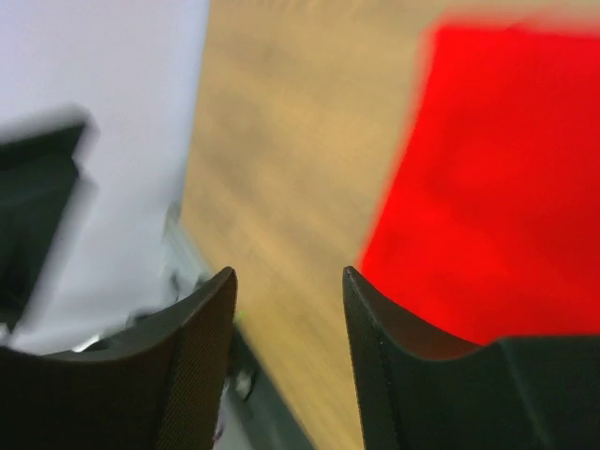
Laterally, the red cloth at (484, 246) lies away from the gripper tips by 4.1 in to the right.
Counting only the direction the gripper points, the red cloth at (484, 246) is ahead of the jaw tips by 1.5 in.
